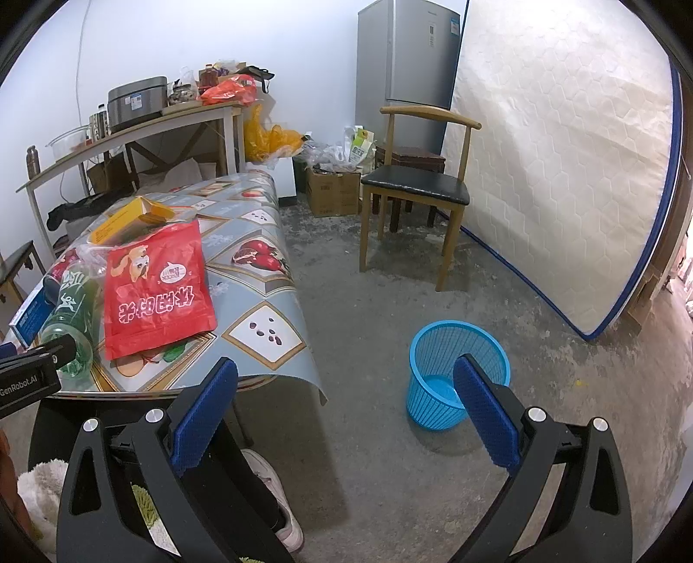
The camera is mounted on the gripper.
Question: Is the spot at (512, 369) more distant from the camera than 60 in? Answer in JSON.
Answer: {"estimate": false}

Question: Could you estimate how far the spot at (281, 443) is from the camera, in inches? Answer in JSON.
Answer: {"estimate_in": 22.9}

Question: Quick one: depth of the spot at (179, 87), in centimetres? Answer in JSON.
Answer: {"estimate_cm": 72.6}

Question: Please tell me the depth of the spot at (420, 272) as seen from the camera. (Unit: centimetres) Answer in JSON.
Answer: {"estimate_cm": 119.1}

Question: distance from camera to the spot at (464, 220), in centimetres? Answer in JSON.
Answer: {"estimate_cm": 153.4}

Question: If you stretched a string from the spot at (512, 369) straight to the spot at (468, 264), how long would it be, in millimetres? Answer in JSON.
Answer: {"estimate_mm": 640}

